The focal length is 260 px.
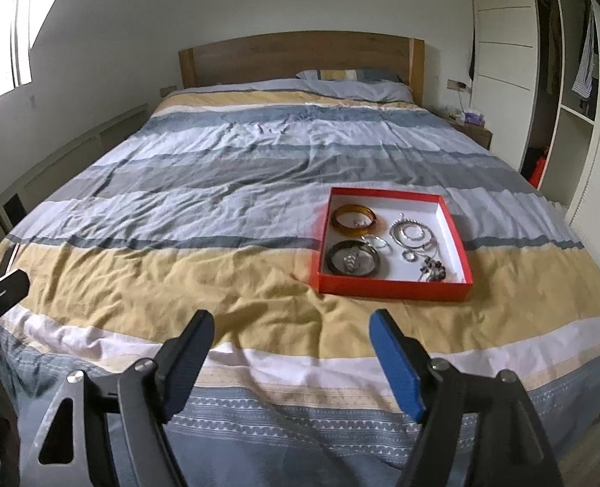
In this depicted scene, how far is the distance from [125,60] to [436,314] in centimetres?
246.7

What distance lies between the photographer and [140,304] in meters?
0.28

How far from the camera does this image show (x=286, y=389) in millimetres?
210

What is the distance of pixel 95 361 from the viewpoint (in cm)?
22.2

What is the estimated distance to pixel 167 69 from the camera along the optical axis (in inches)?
62.42

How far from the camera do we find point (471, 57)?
1.32 m

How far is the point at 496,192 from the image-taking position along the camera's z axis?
488mm

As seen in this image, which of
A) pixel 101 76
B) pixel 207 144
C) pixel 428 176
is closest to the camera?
pixel 428 176

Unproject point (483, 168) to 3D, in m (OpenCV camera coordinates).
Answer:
(0.539, -0.217, 0.596)

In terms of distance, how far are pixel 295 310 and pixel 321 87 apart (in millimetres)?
1555

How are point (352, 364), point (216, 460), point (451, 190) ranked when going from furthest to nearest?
point (451, 190) → point (352, 364) → point (216, 460)

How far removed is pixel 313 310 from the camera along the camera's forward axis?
30.3 cm

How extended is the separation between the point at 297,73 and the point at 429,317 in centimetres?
186.9

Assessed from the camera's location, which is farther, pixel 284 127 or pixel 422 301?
pixel 284 127

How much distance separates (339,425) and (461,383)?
0.17 m

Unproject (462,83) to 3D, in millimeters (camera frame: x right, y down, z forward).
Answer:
(1328, -1291, 1487)

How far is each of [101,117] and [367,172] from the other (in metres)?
1.92

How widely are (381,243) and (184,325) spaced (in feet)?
0.99

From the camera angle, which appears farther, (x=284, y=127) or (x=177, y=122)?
(x=177, y=122)

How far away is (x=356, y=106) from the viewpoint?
124.5 cm

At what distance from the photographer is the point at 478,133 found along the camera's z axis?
4.661ft

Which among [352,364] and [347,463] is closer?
[347,463]

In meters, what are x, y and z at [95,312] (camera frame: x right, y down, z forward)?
(-0.305, 0.104, 0.287)
